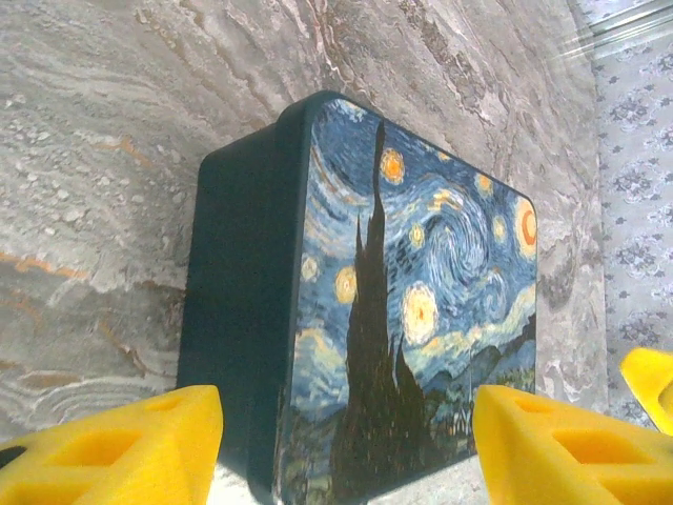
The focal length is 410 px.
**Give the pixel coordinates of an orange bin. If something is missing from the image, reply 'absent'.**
absent

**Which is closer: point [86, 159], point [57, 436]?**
Point [57, 436], it seems.

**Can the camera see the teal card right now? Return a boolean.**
False

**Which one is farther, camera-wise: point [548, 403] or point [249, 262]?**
point [249, 262]

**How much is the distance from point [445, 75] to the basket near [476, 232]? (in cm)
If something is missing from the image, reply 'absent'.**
absent

